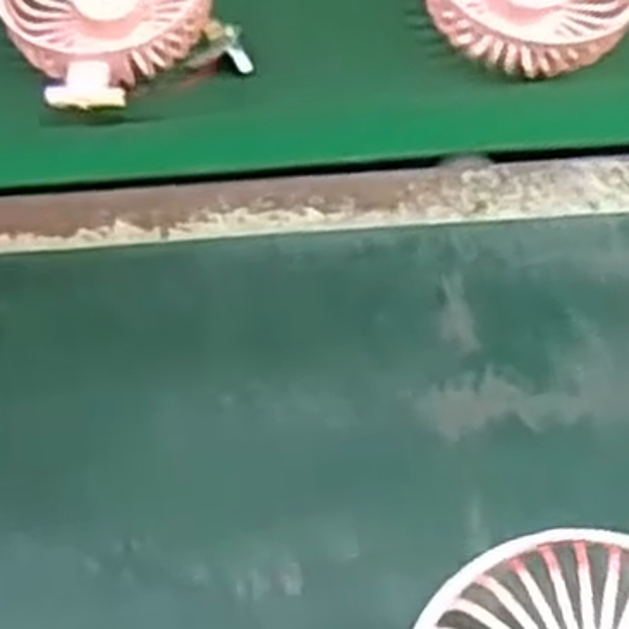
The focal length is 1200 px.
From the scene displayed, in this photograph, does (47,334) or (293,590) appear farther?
(47,334)

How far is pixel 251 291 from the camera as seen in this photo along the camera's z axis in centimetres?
44.3

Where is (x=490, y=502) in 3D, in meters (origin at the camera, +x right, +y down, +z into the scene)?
(0.059, 0.063, 0.401)

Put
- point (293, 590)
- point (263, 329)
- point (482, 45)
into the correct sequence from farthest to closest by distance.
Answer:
point (482, 45) > point (263, 329) > point (293, 590)

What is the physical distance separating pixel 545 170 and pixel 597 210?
0.085ft

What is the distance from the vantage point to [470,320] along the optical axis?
431mm

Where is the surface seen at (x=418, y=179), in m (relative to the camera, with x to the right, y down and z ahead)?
(0.040, -0.052, 0.467)

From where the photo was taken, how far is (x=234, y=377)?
427mm

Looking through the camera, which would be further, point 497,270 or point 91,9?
point 91,9

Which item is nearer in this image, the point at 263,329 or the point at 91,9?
the point at 263,329

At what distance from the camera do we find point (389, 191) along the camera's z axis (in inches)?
18.27

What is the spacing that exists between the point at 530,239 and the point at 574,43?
91mm

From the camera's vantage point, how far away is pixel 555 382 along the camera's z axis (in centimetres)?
41.8

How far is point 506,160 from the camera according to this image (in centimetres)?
47.3

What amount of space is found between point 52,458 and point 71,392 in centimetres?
2.5

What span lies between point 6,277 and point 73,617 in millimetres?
134

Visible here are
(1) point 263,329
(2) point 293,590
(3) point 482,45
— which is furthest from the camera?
(3) point 482,45

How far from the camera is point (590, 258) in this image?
438 millimetres

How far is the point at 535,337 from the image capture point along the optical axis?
427 mm

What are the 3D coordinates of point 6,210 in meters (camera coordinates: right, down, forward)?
(-0.122, -0.041, 0.473)

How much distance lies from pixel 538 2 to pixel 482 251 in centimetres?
11.9

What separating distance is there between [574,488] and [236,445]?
115 millimetres

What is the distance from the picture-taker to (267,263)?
1.471ft
